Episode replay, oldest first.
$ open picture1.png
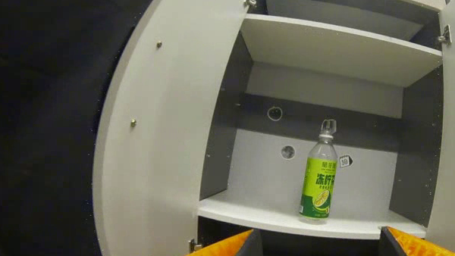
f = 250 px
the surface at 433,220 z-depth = 12.2 inches
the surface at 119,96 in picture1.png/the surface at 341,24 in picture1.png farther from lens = the surface at 341,24 in picture1.png
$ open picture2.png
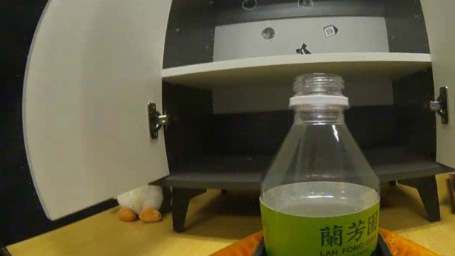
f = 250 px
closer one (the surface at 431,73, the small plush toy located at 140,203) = the surface at 431,73
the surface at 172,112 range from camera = 17.4 inches
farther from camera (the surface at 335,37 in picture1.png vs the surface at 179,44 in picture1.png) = the surface at 335,37 in picture1.png
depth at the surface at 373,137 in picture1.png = 23.6 inches
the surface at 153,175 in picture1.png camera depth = 10.7 inches
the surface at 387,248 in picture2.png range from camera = 3.5 inches
